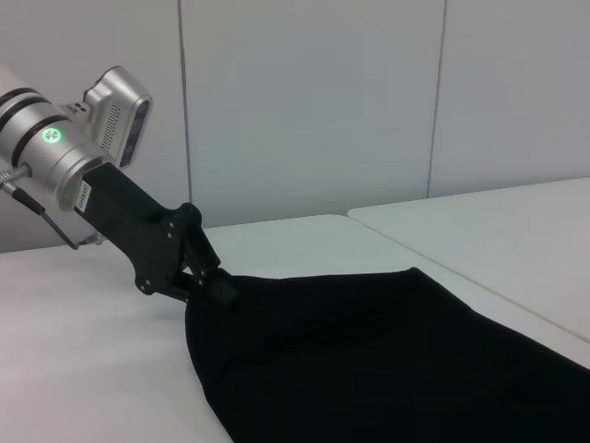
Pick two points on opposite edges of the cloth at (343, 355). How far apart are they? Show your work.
Actual size: about 28.3 cm
Endpoints: (191, 355), (560, 355)
Size in pixels = 560 - 191 = 369 px
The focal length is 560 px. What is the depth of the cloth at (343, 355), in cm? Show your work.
Depth = focal length * actual size / size in pixels = 560 * 28.3 / 369 = 42.9 cm
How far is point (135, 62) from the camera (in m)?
0.72
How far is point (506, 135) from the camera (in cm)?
96.0
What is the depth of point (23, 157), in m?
0.44
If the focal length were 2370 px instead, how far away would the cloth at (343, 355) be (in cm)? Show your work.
Depth = focal length * actual size / size in pixels = 2370 * 28.3 / 369 = 181.8 cm
